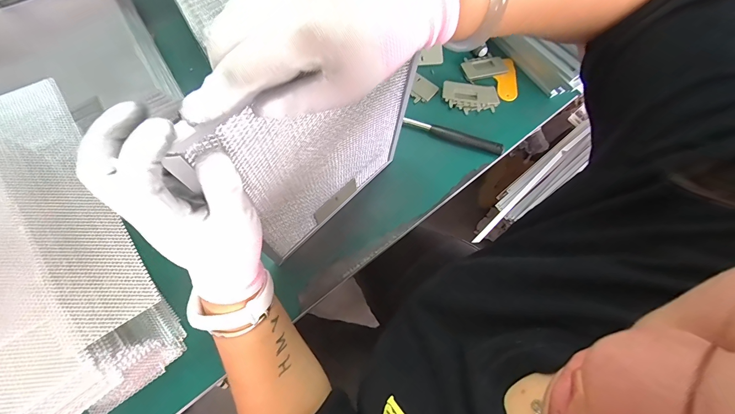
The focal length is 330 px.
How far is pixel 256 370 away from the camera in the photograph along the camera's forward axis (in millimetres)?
293

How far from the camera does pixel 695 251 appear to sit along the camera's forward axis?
196 mm

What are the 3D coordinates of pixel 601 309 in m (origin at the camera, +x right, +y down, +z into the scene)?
(0.153, 0.067, 0.219)

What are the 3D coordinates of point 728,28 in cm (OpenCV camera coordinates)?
(23.4, -11.6, 21.6)

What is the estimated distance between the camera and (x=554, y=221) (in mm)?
303

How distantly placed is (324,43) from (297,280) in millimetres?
389

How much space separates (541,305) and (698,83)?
17.7 centimetres

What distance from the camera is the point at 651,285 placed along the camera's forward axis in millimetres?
204

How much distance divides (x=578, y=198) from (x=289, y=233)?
0.336m

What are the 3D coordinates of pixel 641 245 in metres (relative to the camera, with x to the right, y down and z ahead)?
(0.180, 0.025, 0.220)

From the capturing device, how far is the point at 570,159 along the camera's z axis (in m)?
0.748

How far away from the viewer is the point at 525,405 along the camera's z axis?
0.228 metres

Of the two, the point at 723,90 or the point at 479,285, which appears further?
the point at 479,285

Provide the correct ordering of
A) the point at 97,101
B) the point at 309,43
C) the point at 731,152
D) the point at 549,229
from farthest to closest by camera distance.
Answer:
the point at 97,101
the point at 549,229
the point at 731,152
the point at 309,43

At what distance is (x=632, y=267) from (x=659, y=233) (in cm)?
2.7

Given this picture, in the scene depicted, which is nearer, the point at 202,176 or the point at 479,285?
the point at 202,176

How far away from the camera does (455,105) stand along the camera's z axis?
2.063ft

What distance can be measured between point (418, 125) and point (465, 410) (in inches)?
18.24

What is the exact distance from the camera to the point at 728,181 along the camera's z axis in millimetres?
190

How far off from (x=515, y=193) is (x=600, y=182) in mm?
541

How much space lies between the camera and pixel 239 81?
0.560 ft

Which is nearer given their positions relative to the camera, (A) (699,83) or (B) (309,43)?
(B) (309,43)

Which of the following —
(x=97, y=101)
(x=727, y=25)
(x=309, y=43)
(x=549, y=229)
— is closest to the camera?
(x=309, y=43)
